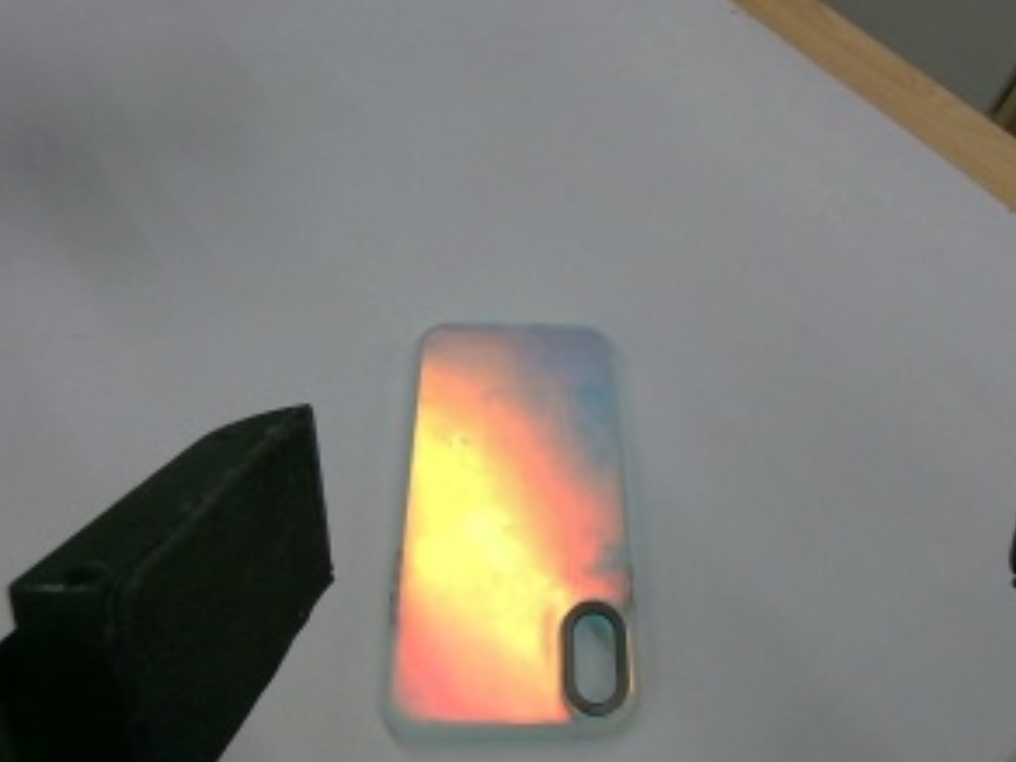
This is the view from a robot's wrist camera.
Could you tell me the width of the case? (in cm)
7.1

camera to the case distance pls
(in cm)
24.3

